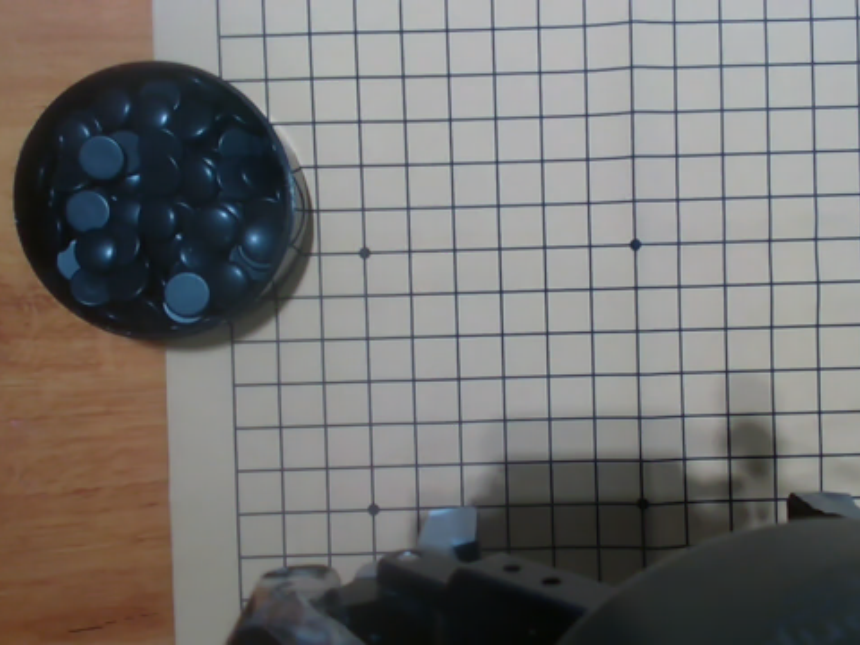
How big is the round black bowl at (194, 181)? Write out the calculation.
Real span ≈ 13.1 cm
Edge pixels: (56, 98), (251, 304)
Span in the image = √((251 - 56)² + (304 - 98)²) = 284 px
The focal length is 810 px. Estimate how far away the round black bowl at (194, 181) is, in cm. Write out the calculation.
Depth = focal length × real span / span in the image = 810 × 13.1 / 284 = 37.4 cm
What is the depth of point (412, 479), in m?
0.429
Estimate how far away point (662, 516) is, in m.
0.428
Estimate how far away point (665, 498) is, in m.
0.428
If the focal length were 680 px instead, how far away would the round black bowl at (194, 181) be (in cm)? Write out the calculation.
Depth = focal length × real span / span in the image = 680 × 13.1 / 284 = 31.4 cm
